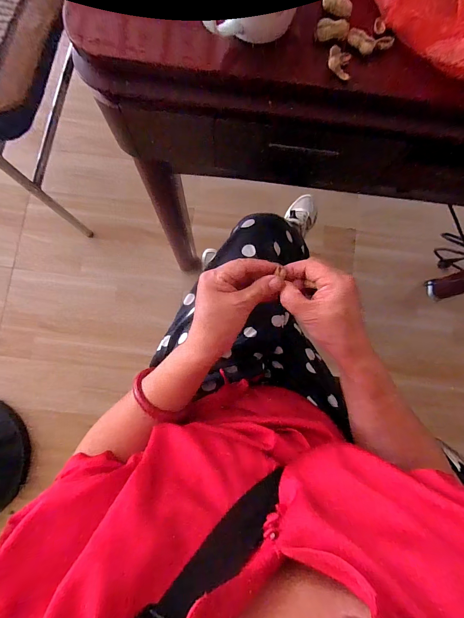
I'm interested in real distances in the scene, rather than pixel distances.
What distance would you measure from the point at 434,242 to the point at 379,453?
874 millimetres

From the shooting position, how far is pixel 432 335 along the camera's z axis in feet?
3.637

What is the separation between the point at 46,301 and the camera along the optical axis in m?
1.060

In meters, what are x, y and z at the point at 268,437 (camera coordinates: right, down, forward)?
(0.038, 0.136, 0.319)

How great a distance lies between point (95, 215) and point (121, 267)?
0.954ft

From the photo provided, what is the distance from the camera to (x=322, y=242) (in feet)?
3.573

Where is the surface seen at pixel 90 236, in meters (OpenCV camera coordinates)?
(-0.488, -0.249, 1.046)

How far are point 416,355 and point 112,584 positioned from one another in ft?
4.083

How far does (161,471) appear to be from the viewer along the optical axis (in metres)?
0.251

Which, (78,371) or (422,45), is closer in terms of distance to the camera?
(422,45)

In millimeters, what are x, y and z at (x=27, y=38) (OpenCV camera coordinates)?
(-422, -558, 626)

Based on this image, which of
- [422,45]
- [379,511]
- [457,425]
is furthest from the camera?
[457,425]

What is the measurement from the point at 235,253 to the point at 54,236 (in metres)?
0.898

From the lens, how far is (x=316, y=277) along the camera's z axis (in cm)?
30.3

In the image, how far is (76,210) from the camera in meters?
1.131

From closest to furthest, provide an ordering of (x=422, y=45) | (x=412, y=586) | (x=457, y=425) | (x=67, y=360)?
1. (x=412, y=586)
2. (x=422, y=45)
3. (x=67, y=360)
4. (x=457, y=425)

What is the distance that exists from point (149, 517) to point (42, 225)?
112.7 cm

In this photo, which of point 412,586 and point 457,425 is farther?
point 457,425

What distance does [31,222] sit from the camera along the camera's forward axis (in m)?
1.057

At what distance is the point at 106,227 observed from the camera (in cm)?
123.2

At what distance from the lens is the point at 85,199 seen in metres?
1.138

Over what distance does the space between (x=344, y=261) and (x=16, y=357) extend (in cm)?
118.0

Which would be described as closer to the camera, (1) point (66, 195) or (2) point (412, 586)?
(2) point (412, 586)
